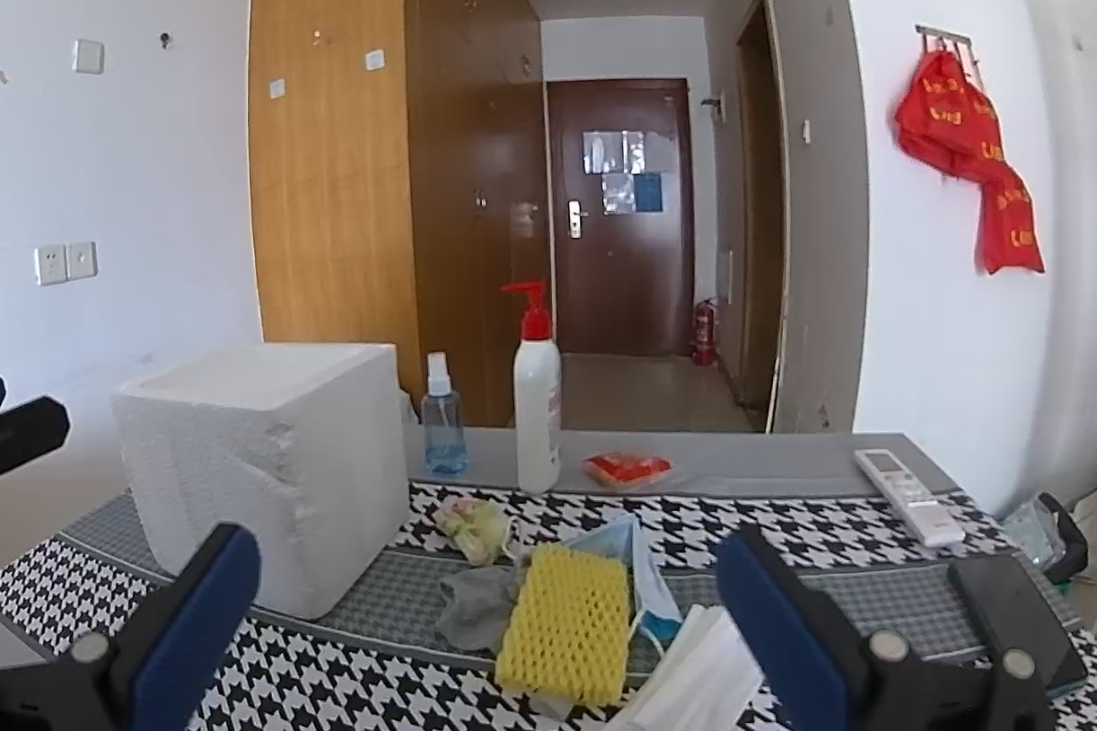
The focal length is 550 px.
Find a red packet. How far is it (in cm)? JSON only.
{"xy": [624, 469], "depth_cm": 51.3}
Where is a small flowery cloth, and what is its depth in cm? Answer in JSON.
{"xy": [476, 524], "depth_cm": 42.1}
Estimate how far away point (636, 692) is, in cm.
26.3
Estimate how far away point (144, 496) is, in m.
0.362
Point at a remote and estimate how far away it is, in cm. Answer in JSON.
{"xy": [908, 496], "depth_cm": 39.2}
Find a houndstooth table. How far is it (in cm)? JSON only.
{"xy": [395, 712], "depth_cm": 26.7}
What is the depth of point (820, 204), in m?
1.481
